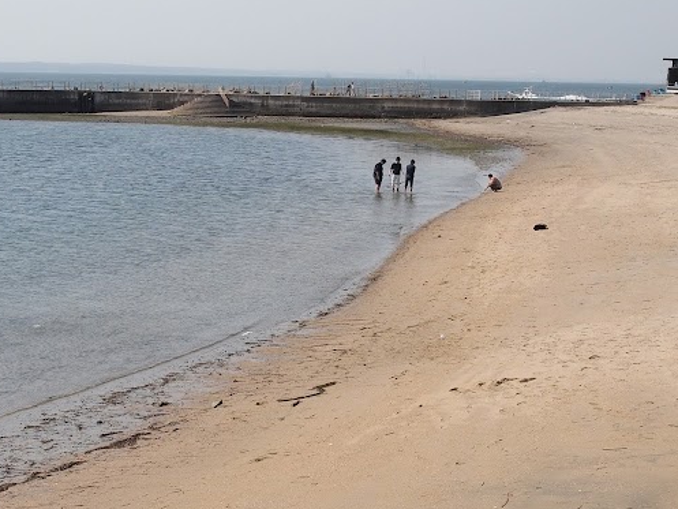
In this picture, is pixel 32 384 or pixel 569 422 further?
pixel 32 384

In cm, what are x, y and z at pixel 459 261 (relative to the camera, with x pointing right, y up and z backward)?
(273, -15, -2452)

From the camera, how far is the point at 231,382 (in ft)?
50.1

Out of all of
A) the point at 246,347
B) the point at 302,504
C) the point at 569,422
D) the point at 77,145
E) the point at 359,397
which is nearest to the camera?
the point at 302,504

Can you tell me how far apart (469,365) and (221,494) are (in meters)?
5.30

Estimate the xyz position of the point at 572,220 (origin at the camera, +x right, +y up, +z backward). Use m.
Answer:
(6.13, 0.90, -28.38)

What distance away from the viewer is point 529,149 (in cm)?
5954

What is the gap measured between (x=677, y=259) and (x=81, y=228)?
19438 mm

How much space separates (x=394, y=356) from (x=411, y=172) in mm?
25504

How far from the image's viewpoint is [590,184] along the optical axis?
36.8 m

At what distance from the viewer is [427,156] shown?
193 ft

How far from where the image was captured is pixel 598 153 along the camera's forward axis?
50.0m

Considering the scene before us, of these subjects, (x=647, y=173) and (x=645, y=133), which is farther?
(x=645, y=133)

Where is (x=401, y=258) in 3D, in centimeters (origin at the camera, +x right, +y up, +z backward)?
(151, -10, -2606)

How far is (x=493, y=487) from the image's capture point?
958 centimetres

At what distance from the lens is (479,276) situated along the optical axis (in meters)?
22.1

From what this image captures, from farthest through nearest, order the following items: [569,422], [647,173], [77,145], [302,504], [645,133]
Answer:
[77,145] → [645,133] → [647,173] → [569,422] → [302,504]

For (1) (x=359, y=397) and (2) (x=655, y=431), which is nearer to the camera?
(2) (x=655, y=431)

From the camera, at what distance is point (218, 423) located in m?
13.1

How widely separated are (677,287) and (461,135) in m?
55.5

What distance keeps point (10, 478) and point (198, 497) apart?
2.56 metres

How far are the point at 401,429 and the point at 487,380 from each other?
211 cm

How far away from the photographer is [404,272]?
78.6ft
